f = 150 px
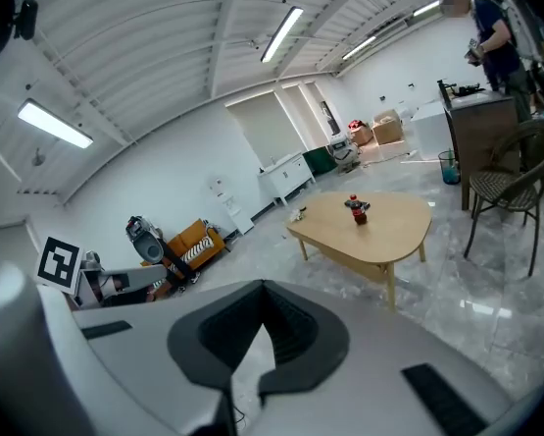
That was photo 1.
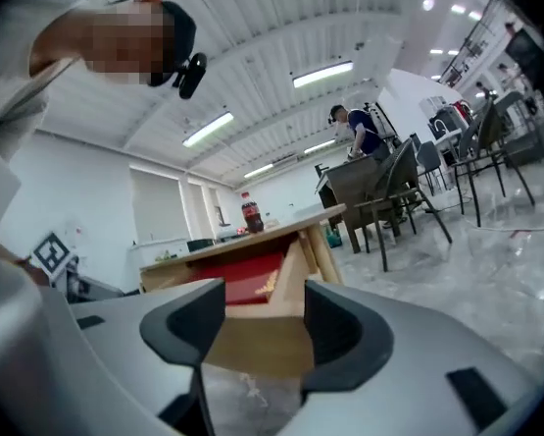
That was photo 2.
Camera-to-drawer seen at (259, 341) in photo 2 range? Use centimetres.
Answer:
approx. 11 cm
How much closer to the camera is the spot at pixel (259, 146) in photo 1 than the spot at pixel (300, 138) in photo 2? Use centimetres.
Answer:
141 cm
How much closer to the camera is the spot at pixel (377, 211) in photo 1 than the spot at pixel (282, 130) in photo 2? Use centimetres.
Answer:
318 cm
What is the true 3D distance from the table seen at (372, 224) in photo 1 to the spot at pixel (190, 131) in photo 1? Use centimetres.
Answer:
approx. 328 cm
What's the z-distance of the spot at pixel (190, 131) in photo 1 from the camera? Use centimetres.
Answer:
approx. 245 cm
